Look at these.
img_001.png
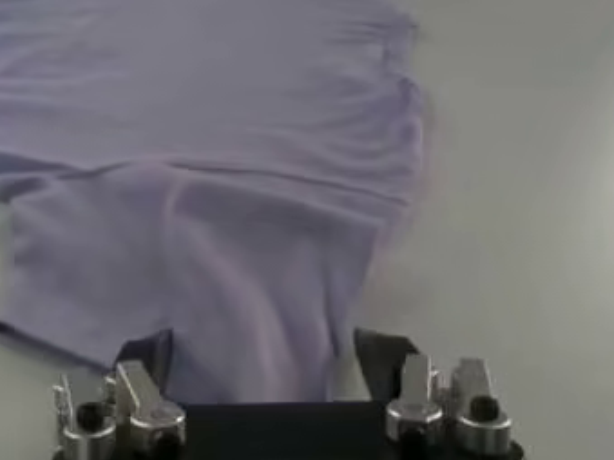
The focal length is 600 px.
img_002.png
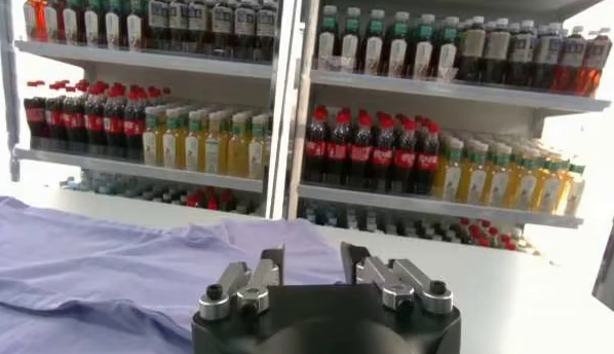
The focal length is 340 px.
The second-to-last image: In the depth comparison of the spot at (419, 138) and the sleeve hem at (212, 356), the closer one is the sleeve hem at (212, 356).
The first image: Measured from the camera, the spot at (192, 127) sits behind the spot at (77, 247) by 9 cm.
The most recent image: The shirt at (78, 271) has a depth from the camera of 37 cm.
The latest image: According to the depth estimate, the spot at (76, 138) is 117 cm from the camera.
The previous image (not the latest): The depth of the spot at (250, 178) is 33 cm.
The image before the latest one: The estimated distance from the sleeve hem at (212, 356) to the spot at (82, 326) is 6 cm.
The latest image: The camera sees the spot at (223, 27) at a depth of 109 cm.
